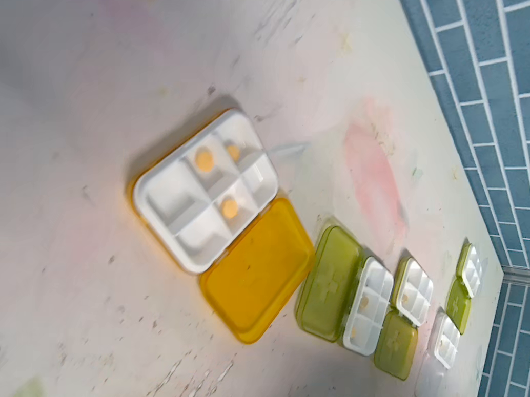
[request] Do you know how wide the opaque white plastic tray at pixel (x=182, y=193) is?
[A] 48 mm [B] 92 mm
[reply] [B]
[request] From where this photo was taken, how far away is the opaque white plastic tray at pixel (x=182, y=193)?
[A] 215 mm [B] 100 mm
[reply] [A]
